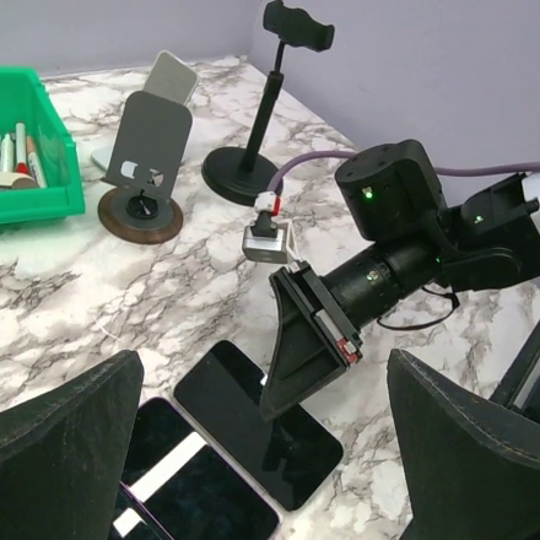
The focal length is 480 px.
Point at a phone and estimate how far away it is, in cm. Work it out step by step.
Position in the image: (289, 453)
Edges: (196, 366), (321, 484)
Apparent size = √((321 - 196)² + (484 - 366)²) = 172 px
Actual size ≈ 15.0 cm
Distance from the camera = focal length · actual size / apparent size = 480 · 15.0 / 172 = 41.9 cm
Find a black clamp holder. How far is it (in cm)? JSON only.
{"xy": [237, 172], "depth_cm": 63.9}
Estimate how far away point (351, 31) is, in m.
0.796
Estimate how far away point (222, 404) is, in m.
0.422
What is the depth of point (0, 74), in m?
0.504
